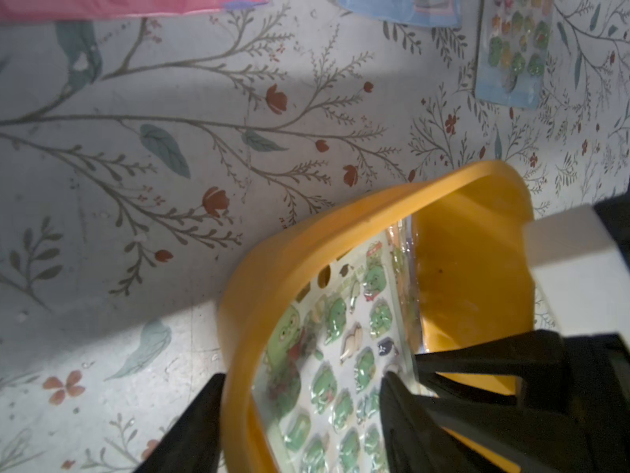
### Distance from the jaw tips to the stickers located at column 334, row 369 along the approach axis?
0.7 inches or so.

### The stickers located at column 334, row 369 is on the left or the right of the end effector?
Looks like right.

